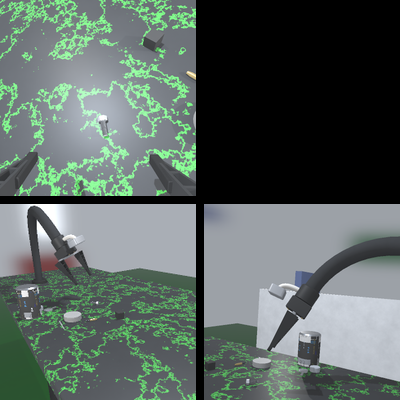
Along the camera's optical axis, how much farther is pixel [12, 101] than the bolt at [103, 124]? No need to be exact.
Just about 5 centimeters.
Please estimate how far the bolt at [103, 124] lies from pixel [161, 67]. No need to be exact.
Looks like 13 centimeters.
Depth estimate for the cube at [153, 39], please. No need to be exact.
25 centimeters, roughly.
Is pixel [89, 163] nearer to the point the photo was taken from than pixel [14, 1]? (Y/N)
Y
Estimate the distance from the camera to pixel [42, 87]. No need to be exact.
Around 27 centimeters.
